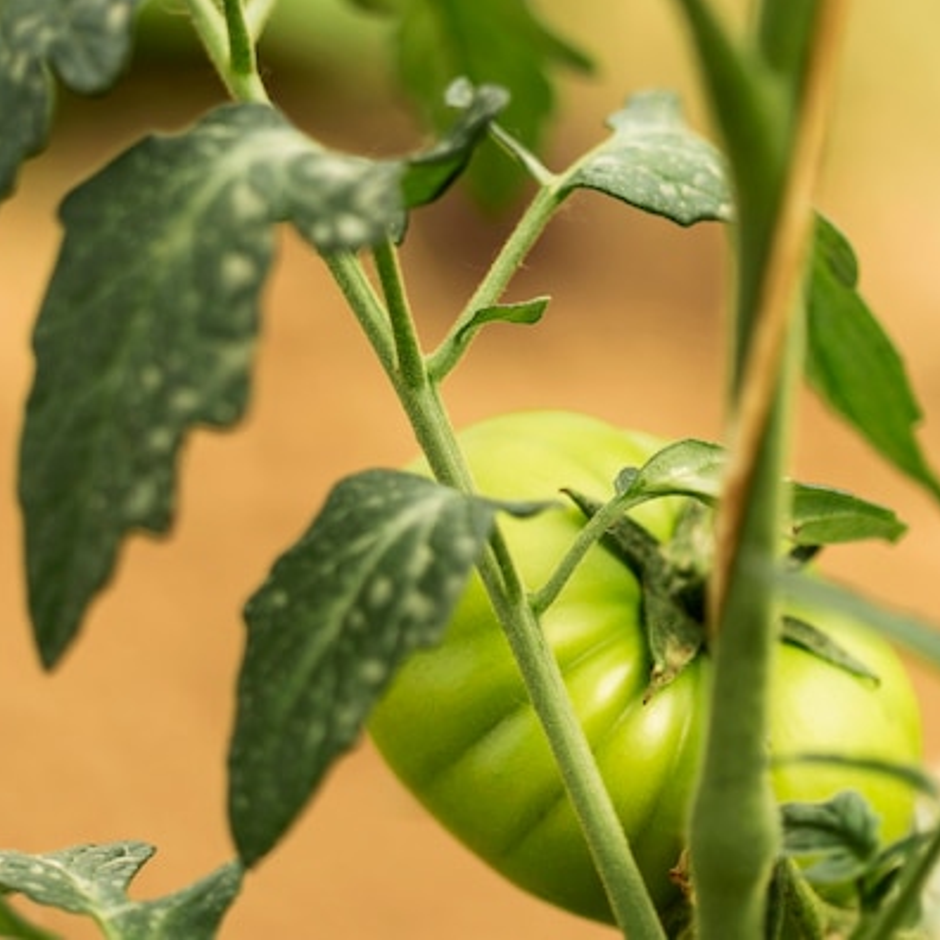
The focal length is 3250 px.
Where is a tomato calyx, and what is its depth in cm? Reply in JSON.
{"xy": [689, 594], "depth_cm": 51.1}
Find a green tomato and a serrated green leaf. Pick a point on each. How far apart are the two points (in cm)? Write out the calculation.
Green tomato: at (608, 682), depth ≈ 49.5 cm
Serrated green leaf: at (162, 328), depth ≈ 37.3 cm
Offset in the image plane ≈ 7.8 cm
Depth offset = 49.5 - 37.3 = 12.2 cm
Total distance = √(offset in the image plane² + depth offset²) = √(7.8² + 12.2²) = 14.5 cm
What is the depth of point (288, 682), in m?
0.390
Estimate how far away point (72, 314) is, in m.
0.381
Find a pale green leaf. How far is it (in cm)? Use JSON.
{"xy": [343, 634], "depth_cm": 39.3}
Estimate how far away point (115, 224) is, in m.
0.386
